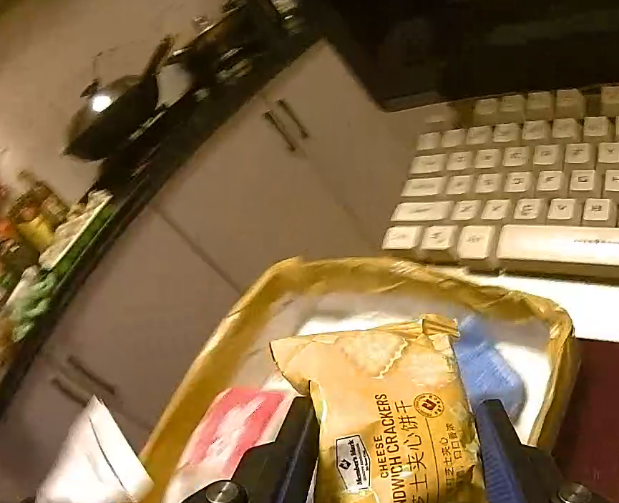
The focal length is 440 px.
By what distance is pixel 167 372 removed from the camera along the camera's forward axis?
909 millimetres

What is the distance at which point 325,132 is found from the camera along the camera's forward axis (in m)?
1.172

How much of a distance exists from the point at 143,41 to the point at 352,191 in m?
0.877

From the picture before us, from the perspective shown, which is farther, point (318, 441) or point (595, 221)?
point (595, 221)

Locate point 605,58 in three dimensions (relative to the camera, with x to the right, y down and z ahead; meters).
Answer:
(0.162, -0.120, 0.196)

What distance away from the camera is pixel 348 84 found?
1211mm

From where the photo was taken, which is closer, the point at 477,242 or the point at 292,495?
the point at 292,495

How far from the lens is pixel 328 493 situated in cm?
10.2

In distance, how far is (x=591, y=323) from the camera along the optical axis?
0.170 m

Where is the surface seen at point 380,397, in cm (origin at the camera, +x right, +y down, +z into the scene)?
(1.9, 4.1, 11.8)

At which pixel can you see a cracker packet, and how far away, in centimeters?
(394, 433), 10.9 centimeters

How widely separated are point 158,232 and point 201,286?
15.8 cm

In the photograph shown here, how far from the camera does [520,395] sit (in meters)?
0.166

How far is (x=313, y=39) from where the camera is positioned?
1.129m

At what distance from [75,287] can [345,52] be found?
709mm

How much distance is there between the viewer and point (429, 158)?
10.79 inches

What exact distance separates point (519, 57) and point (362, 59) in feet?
0.387

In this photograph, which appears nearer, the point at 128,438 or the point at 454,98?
the point at 454,98
